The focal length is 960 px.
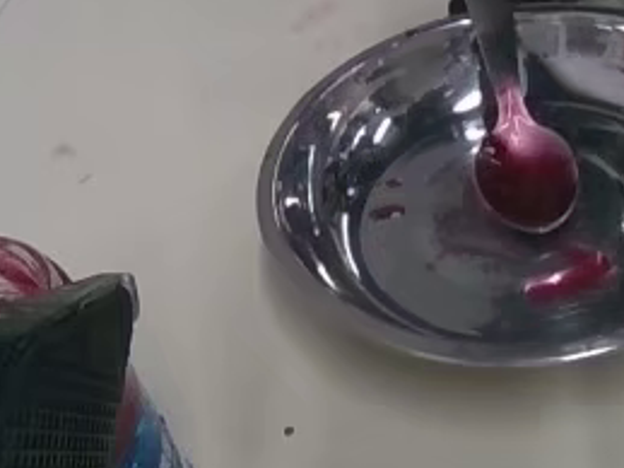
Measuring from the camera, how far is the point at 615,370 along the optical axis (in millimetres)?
221

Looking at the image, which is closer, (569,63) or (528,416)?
(528,416)

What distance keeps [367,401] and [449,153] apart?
0.273 feet

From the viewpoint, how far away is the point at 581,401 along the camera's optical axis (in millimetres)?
218

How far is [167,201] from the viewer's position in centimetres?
30.6

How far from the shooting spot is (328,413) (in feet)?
0.764

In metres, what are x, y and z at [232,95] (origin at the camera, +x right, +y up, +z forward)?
(-0.028, 0.049, 0.340)

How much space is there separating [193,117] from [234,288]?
0.088 metres

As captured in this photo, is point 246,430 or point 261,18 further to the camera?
point 261,18

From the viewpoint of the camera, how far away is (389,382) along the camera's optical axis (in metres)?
0.235

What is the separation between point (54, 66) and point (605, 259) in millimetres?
242

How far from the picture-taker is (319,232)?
0.255m

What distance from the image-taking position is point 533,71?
11.09 inches

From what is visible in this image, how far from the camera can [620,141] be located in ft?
0.867

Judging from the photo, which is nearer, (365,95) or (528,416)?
(528,416)

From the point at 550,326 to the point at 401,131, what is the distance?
83 millimetres

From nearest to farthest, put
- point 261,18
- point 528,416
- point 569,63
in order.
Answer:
point 528,416, point 569,63, point 261,18

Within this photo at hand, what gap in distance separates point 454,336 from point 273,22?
0.628 feet

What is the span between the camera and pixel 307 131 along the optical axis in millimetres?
275

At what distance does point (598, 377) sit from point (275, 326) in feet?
0.280

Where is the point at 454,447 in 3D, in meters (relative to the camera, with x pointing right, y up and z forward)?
(0.032, -0.049, 0.218)

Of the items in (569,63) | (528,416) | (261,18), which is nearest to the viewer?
(528,416)

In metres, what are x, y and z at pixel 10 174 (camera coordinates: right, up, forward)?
(-0.103, 0.020, 0.338)
